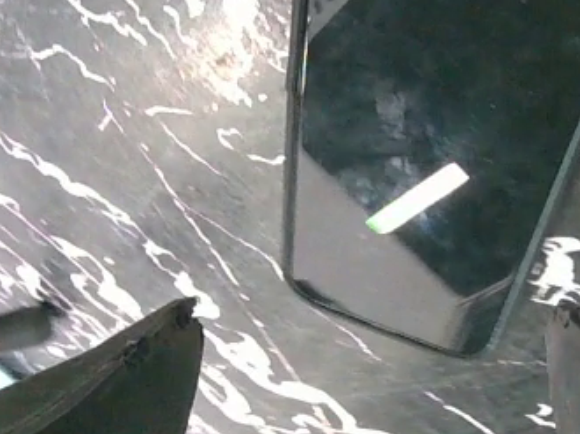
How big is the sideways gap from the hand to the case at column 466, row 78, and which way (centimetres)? Right 2.2cm.
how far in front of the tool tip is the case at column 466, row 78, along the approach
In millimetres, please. 50mm.
